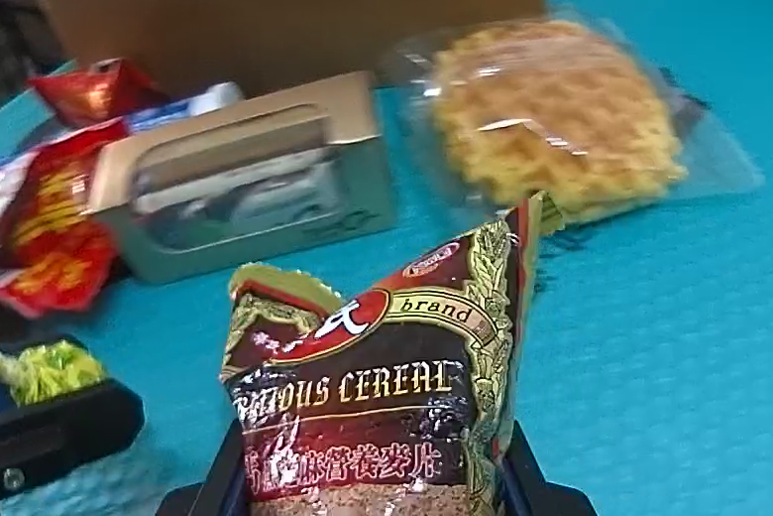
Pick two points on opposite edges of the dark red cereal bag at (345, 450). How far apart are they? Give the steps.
Physical size ≈ 4.2 cm
Opposite edges: (244, 445), (503, 458)
Size in pixels = sqrt((503 - 244)^2 + (458 - 445)^2) = 259 px
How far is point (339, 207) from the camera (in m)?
0.201
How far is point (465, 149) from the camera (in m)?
0.196
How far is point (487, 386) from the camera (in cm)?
9.3
